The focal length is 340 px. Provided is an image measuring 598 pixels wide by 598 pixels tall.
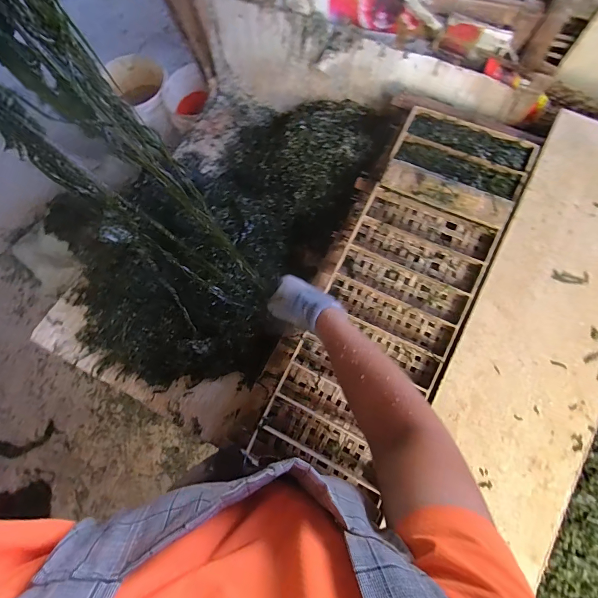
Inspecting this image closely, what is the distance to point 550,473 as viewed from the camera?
1.754 ft

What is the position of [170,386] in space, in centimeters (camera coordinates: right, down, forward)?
(-25.6, 17.4, 68.9)

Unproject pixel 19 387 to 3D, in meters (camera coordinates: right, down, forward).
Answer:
(-1.142, 0.359, 1.406)

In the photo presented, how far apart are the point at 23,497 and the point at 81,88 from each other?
4.910 ft

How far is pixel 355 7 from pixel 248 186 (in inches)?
17.03

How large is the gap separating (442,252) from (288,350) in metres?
0.332

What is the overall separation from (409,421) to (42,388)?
1.595 metres

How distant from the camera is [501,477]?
539mm

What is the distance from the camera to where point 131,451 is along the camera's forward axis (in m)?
1.299

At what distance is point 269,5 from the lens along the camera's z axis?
0.734 meters

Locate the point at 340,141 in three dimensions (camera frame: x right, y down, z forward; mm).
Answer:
(89, -341, 744)

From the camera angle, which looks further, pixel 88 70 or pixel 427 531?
pixel 88 70

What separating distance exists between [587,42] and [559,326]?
0.528 metres

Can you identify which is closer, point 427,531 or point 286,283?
point 427,531

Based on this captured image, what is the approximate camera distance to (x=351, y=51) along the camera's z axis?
28.47 inches

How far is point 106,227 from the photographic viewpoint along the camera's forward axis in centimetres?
32.7

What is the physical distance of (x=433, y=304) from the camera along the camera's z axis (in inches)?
24.04

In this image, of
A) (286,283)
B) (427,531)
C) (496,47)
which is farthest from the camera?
(496,47)

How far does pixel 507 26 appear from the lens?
0.660m

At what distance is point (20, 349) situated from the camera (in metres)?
1.468

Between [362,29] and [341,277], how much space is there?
525 mm

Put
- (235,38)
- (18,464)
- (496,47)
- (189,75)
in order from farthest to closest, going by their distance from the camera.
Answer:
(189,75), (18,464), (235,38), (496,47)

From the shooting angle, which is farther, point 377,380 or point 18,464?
point 18,464
